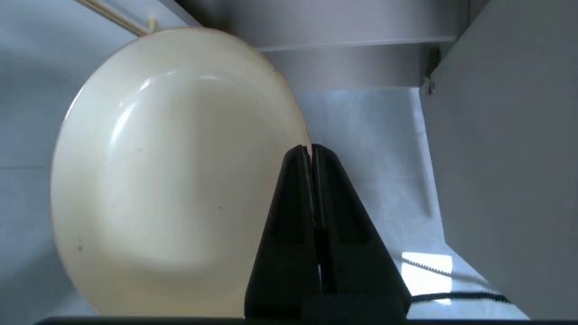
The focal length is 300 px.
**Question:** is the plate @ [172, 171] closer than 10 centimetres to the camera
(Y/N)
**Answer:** N

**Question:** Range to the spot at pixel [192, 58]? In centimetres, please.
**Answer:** 16.7 centimetres

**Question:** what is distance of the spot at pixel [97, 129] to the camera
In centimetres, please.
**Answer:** 17.6 centimetres

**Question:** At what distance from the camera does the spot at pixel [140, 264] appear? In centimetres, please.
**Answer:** 17.7 centimetres

